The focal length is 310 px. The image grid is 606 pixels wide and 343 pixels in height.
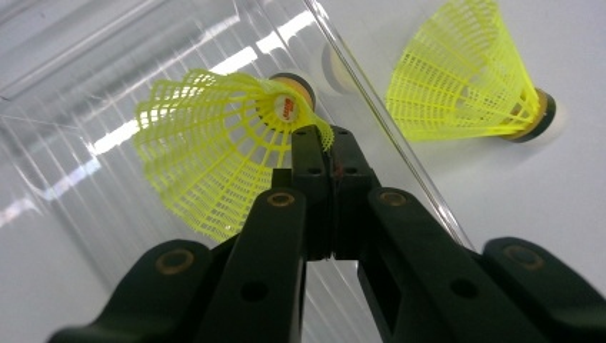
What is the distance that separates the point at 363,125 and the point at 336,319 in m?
0.103

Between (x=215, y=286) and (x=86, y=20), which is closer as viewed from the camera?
(x=215, y=286)

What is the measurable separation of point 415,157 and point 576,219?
0.307ft

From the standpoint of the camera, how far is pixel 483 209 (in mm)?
163

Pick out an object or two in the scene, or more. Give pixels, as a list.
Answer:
- yellow shuttlecock (215,143)

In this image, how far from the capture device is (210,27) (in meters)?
0.159

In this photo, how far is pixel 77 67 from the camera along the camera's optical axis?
0.159m

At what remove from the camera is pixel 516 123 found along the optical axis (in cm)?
13.9

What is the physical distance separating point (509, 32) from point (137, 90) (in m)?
0.196

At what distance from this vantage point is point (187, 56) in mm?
159

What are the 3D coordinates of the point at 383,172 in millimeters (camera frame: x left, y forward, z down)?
(-43, 161, 1)

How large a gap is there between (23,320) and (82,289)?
0.035m

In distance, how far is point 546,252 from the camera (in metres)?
0.062

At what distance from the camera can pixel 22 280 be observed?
0.529ft

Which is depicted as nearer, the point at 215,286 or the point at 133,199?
the point at 215,286

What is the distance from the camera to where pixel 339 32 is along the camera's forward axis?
159 mm

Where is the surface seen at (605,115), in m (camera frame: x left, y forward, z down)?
(-0.161, 0.163, -0.030)
